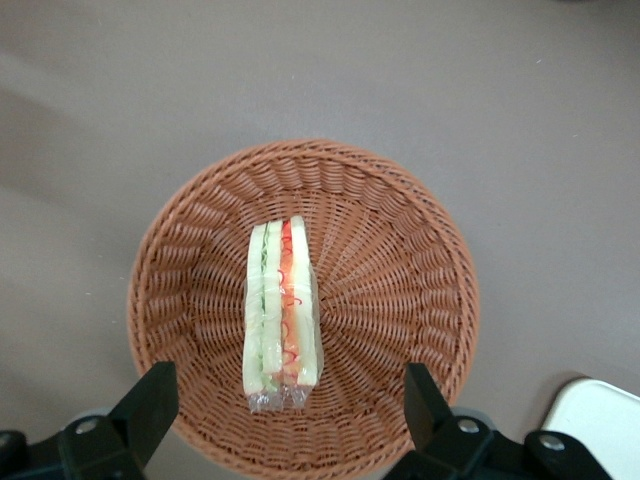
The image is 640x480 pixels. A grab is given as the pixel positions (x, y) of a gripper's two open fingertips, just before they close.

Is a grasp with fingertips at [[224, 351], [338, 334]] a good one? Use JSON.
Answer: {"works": true}

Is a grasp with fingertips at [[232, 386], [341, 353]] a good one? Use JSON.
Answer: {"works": true}

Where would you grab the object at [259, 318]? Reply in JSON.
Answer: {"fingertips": [[222, 340], [338, 334]]}

